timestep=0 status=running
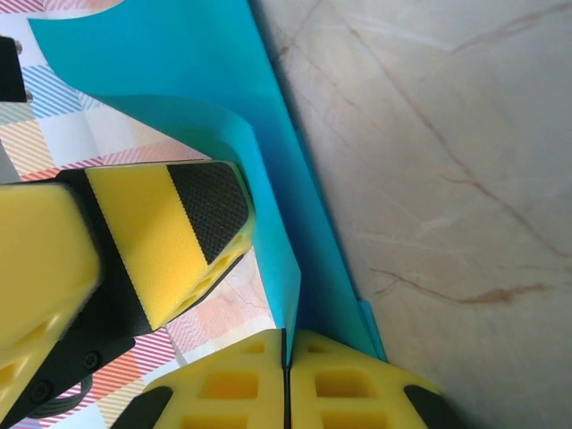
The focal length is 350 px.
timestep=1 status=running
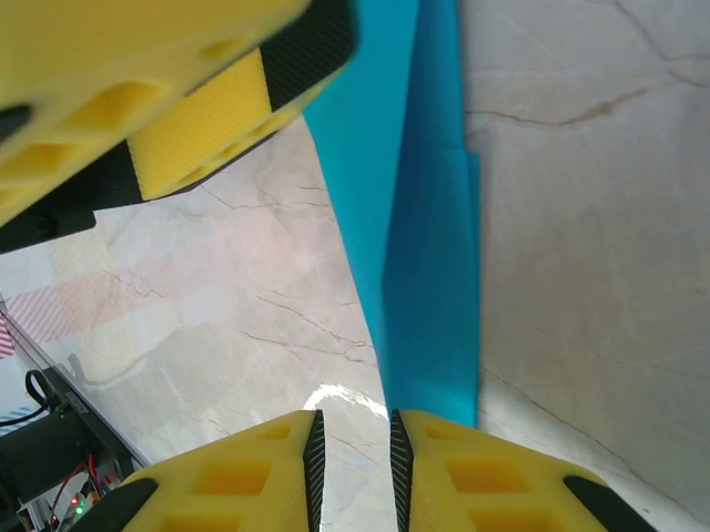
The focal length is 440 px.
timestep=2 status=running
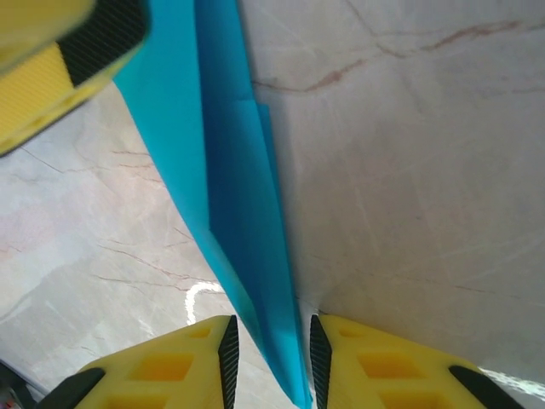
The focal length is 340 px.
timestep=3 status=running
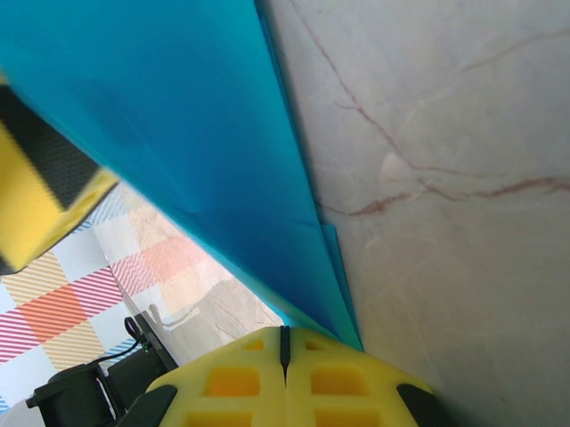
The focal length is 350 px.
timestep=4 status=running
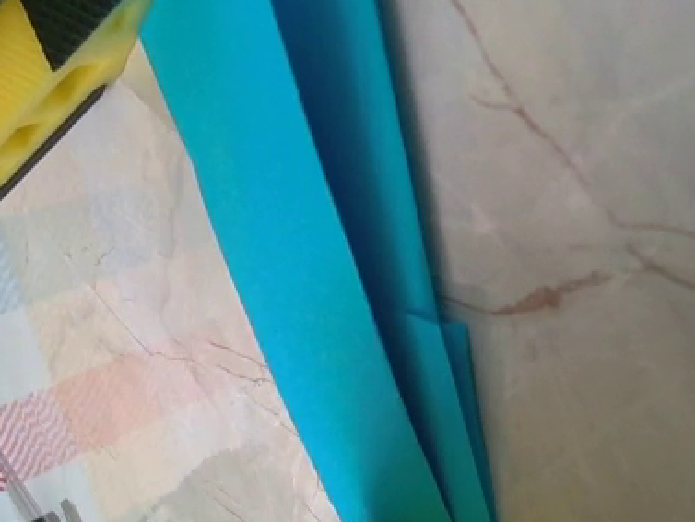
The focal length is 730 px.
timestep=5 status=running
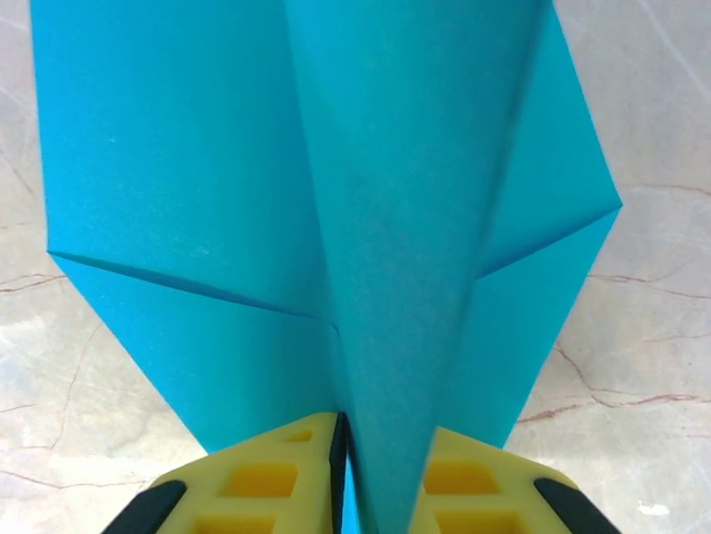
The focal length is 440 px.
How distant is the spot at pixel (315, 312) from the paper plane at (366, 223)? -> 2.0 centimeters
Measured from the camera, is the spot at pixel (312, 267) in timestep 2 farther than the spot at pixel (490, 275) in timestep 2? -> yes
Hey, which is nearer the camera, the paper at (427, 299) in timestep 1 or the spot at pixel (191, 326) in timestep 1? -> the paper at (427, 299) in timestep 1
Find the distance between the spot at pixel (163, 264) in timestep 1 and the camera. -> 19.8 centimeters
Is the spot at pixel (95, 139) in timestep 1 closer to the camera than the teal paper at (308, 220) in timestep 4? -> yes
